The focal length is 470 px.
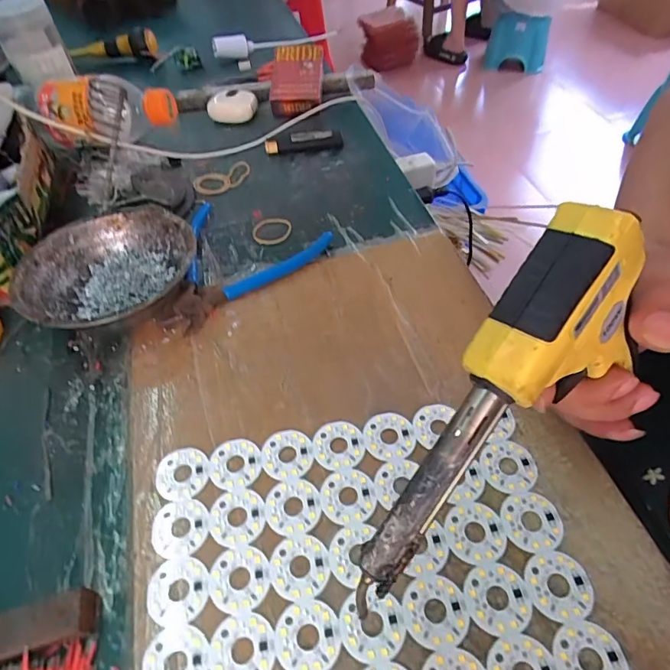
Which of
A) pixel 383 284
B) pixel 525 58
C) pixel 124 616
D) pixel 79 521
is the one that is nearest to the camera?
pixel 124 616

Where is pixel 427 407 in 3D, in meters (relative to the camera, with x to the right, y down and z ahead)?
(0.057, 0.045, 0.289)

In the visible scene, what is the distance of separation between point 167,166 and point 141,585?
404mm

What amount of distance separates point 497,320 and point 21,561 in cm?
27.4

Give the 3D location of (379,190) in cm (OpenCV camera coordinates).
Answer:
(4.2, -13.5, 43.7)

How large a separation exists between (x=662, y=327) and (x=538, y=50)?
2.79 m

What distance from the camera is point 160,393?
30.8cm

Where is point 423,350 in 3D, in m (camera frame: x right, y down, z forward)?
(0.061, 0.011, 0.321)

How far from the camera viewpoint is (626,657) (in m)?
0.21

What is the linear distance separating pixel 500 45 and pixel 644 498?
2786 mm

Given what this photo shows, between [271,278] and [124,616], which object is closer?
[124,616]

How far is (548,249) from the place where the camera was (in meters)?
0.18

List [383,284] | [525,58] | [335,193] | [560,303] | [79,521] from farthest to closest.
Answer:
[525,58]
[335,193]
[383,284]
[79,521]
[560,303]

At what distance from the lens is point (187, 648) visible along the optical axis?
21.9cm

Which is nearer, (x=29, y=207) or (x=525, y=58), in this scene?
(x=29, y=207)

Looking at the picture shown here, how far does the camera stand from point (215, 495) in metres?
0.26

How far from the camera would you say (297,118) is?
1.699 ft

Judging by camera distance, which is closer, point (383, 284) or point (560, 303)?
point (560, 303)

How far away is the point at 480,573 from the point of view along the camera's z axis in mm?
232

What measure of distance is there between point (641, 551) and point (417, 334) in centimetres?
17.3

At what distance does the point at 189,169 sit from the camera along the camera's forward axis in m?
0.48

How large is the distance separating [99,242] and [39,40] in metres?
0.31

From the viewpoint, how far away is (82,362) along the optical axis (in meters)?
0.34
